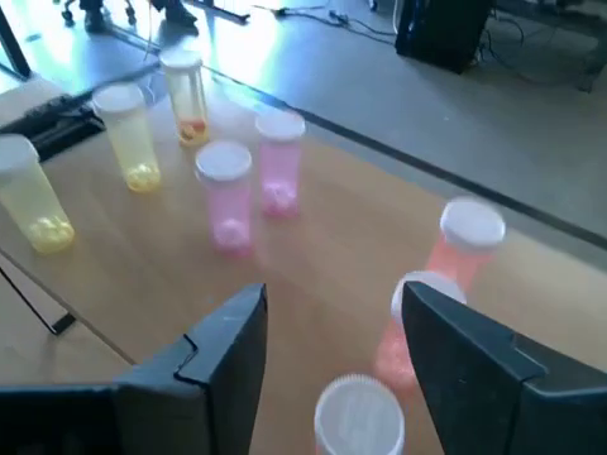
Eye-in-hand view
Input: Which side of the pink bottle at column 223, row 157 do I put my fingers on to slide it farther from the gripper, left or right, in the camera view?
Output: right
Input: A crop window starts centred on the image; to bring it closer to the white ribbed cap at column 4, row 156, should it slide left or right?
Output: left
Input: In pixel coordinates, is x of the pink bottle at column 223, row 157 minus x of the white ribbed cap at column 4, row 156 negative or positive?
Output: positive
